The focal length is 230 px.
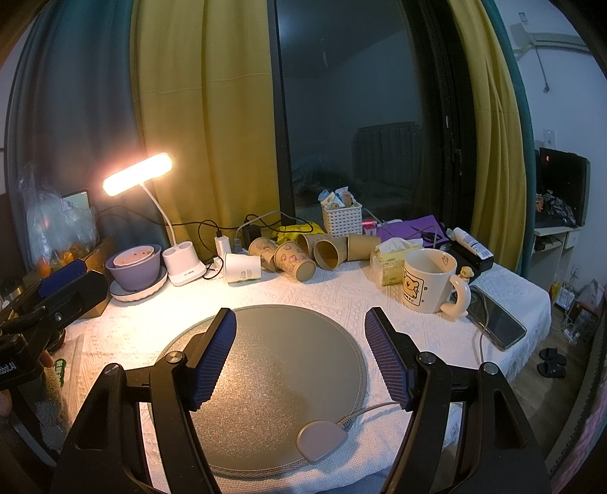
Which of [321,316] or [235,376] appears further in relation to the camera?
[321,316]

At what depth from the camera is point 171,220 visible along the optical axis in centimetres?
54.9

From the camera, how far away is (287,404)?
24.3 cm

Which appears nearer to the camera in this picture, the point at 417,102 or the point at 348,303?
the point at 348,303

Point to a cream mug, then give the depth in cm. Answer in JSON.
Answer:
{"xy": [431, 280], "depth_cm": 33.5}

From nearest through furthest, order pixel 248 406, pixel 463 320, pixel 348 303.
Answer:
1. pixel 248 406
2. pixel 463 320
3. pixel 348 303

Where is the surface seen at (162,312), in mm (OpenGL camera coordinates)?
(-302, -137, -433)

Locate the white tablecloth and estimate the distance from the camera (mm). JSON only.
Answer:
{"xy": [334, 296], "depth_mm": 456}

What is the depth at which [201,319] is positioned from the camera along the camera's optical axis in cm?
41.7

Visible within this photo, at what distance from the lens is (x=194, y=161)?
0.543 metres

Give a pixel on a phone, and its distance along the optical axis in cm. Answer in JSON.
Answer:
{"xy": [497, 322], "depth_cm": 28.2}

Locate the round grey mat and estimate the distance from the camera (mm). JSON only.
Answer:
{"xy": [272, 380], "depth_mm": 281}

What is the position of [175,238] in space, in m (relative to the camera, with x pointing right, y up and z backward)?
(-0.342, 0.030, -0.576)

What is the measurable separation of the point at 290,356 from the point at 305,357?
2.2 centimetres

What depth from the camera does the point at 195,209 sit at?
586 millimetres

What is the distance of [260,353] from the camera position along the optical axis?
12.89 inches

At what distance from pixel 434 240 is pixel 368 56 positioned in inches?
32.69

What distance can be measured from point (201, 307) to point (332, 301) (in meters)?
0.272

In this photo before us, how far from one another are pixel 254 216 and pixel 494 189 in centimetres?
102.4

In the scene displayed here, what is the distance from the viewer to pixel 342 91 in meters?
0.758

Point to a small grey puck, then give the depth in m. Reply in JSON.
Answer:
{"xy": [322, 435], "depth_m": 0.190}

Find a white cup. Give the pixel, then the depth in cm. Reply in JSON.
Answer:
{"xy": [242, 266], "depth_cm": 51.8}

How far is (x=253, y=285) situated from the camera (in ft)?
1.718
